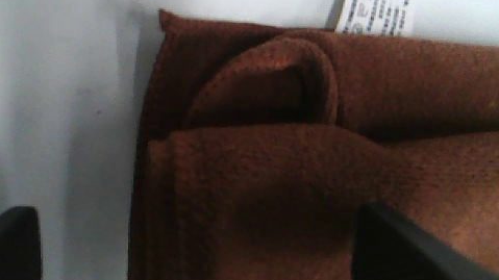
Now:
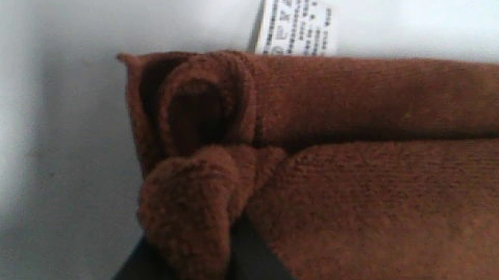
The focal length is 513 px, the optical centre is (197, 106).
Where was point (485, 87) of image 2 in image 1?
out of view
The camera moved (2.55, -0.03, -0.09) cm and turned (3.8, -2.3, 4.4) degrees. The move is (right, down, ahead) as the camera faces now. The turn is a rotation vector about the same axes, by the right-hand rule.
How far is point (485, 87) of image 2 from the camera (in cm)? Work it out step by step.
In image 1: out of view, so can't triangulate
Depth by eye ≈ 15.4 cm
